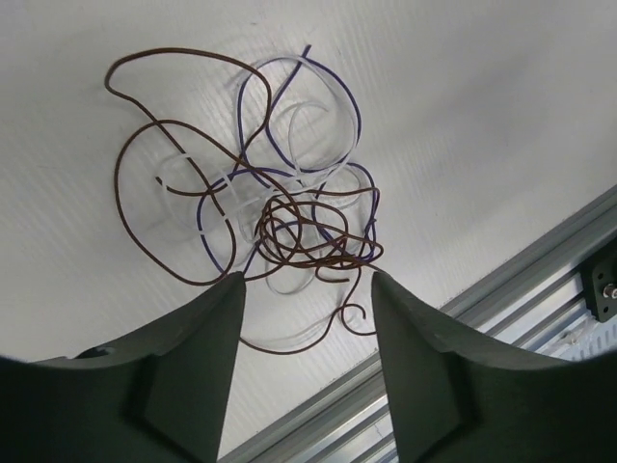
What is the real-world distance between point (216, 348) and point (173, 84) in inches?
5.44

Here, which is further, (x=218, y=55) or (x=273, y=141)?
(x=273, y=141)

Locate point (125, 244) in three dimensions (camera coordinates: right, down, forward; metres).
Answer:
(-0.091, 0.001, 0.200)

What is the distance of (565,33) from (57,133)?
1.036 feet

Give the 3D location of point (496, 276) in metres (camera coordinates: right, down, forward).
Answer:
(0.158, 0.027, 0.290)

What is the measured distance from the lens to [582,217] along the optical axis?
302mm

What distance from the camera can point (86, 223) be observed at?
191 mm

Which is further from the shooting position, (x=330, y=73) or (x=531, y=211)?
(x=531, y=211)

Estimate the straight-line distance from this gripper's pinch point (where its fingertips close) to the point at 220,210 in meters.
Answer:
0.081

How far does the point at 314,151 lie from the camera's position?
21.6 cm

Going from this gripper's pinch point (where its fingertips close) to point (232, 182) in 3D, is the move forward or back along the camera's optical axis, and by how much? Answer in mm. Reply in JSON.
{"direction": "forward", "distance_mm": 58}

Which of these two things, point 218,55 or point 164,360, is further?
point 218,55

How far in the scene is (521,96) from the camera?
0.248 metres

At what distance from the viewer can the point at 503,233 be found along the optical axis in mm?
280

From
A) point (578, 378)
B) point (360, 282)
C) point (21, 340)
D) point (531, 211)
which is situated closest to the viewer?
point (578, 378)

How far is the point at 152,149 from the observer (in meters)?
0.190

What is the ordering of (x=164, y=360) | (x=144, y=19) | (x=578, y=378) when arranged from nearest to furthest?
(x=578, y=378) → (x=164, y=360) → (x=144, y=19)

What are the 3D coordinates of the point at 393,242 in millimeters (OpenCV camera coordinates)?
(64, 1, 251)

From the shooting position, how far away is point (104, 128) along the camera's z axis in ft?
0.595

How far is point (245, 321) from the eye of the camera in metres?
0.234

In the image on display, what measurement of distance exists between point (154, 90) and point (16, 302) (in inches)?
5.02

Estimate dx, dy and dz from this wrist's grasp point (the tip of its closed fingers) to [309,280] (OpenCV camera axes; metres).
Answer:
(0.009, 0.007, 0.090)

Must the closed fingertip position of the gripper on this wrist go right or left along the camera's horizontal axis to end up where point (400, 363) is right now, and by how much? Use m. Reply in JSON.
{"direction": "right", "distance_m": 0.030}

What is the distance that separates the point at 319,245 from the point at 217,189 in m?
0.071

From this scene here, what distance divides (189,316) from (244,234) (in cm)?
12.2

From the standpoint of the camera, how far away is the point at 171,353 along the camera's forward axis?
0.075m

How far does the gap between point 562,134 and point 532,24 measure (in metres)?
0.083
